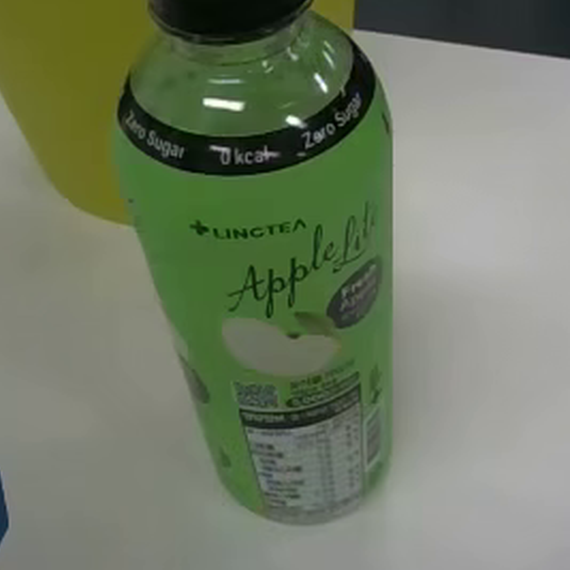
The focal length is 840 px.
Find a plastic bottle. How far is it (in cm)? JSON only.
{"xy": [255, 169], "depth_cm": 16.3}
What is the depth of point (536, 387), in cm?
31.2
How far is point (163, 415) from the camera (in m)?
0.315
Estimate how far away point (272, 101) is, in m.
0.162
